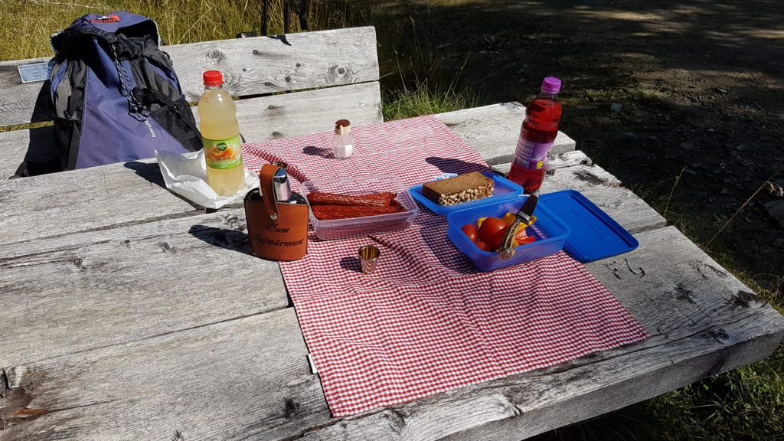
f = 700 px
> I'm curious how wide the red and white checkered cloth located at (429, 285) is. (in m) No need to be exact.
~0.43 m
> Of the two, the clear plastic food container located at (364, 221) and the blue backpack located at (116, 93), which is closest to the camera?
The clear plastic food container
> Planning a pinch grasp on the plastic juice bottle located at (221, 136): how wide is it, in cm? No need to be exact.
~6 cm
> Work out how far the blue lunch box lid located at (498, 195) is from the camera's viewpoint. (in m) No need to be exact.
~1.20 m
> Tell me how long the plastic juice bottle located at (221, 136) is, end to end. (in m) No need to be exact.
~0.21 m
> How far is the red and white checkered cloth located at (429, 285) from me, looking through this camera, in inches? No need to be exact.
~40 in
